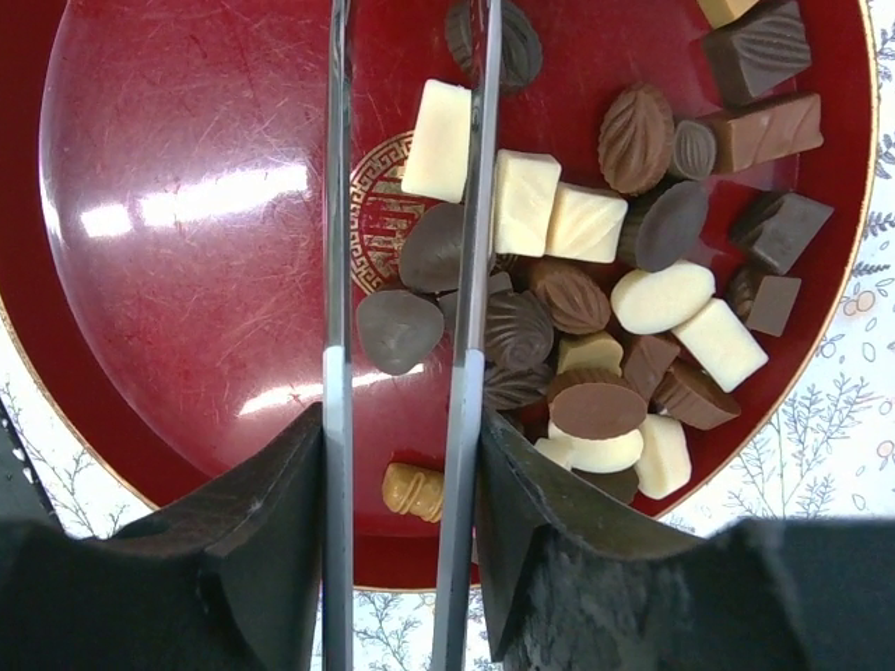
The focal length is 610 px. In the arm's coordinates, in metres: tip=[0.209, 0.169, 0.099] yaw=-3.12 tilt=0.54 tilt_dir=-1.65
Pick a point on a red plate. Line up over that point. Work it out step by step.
Red plate: pixel (174, 139)
Where the gripper would land: (391, 326)
Gap right in the image: about -0.075 m
Gap up in the image: about 0.065 m
Image right, in the arm's axes = (cos(yaw), sin(yaw)) = (cos(-3.12), sin(-3.12)) = (-1.000, -0.022)
Image up, in the arm's axes = (-sin(yaw), cos(yaw)) = (0.022, -1.000)
Move = gap right * image right + gap up * image up = -0.075 * (-1.000, -0.022) + 0.065 * (0.022, -1.000) = (0.076, -0.063) m
New position = tip + move = (0.209, 0.169) + (0.076, -0.063) = (0.285, 0.106) m
Distance to move = sqrt(0.076^2 + (-0.063)^2) = 0.099 m
Lined up before the move (within 0.02 m)? 0.099 >= 0.02, so no
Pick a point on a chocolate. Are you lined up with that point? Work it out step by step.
Chocolate: pixel (639, 119)
Where the gripper would land: (391, 326)
Gap right in the image: about 0.082 m
Gap up in the image: about 0.069 m
Image right, in the arm's axes = (cos(yaw), sin(yaw)) = (cos(-3.12), sin(-3.12)) = (-1.000, -0.022)
Image up, in the arm's axes = (-sin(yaw), cos(yaw)) = (0.022, -1.000)
Move = gap right * image right + gap up * image up = 0.082 * (-1.000, -0.022) + 0.069 * (0.022, -1.000) = (-0.080, -0.071) m
New position = tip + move = (0.209, 0.169) + (-0.080, -0.071) = (0.129, 0.098) m
Distance to move = sqrt((-0.080)^2 + (-0.071)^2) = 0.107 m
Lined up (within 0.02 m)? 0.107 >= 0.02, so no
